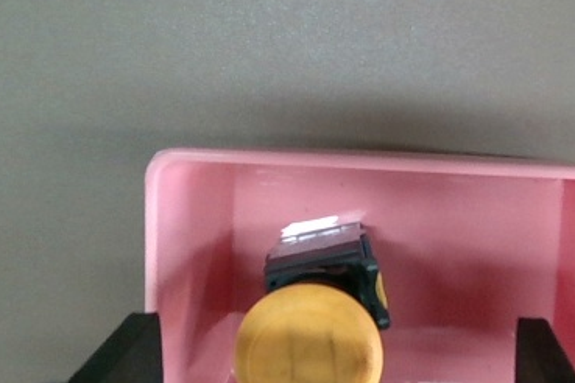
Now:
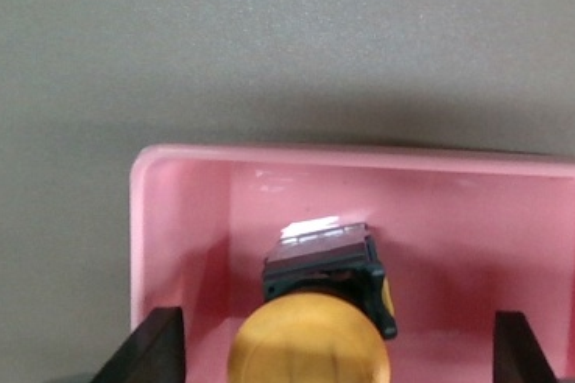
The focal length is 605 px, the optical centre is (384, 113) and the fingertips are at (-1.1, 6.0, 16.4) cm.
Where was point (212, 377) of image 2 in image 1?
[217, 367]
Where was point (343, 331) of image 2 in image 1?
[340, 318]
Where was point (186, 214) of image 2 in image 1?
[193, 213]
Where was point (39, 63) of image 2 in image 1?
[53, 72]
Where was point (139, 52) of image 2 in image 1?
[148, 62]
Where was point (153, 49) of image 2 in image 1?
[161, 59]
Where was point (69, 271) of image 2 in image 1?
[81, 269]
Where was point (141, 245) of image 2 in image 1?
[154, 242]
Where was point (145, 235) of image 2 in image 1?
[158, 233]
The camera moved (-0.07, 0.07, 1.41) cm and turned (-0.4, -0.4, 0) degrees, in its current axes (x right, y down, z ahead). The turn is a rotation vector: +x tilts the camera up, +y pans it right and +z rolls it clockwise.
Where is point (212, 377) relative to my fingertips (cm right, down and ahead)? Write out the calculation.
In image 1: (217, 367)
Lens distortion: small, but there's too little parallax to triangulate reliably
Estimated depth ≈ 20.4 cm
Right of the camera = (x − centre x) × depth ÷ focal length = (212 − 384) × 20.4 ÷ 605 = -5.8 cm
Down from the camera = (y − centre y) × depth ÷ focal length = (377 − 113) × 20.4 ÷ 605 = 8.9 cm
From the fingertips = (right, down, depth) − fingertips = (-5.8, 8.9, 20.4) − (-1.1, 6.0, 16.4) = (-4.7, 2.9, 4.0) cm
Between the fingers? no
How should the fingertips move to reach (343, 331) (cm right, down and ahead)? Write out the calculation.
In image 1: (340, 318)
Lens distortion: small
With the camera's turn undone = (340, 318) rotated by (0.4, 0.4, 0) degrees = (344, 313)
Shift in y = 313 − 331 = -18 px
Pixels from centre = 313 − 113 = 200 px
Depth = (focal length × move down − pixels from centre × move ahead) ÷ shift = (605 × 0.07 − 200 × 1.41) ÷ (-18) = (42.35 − 282) ÷ (-18) = -239.65 ÷ (-18) = 13.3 cm
Right of the camera = (x − centre x) × depth ÷ focal length = (343 − 384) × 13.3 ÷ 605 = -0.9 cm
Down from the camera = (y − centre y) × depth ÷ focal length = (331 − 113) × 13.3 ÷ 605 = 4.8 cm
From the fingertips = (right, down, depth) − fingertips = (-0.9, 4.8, 13.3) − (-1.1, 6.0, 16.4) = (0.2, -1.2, -3.1) cm
Between the fingers? maybe
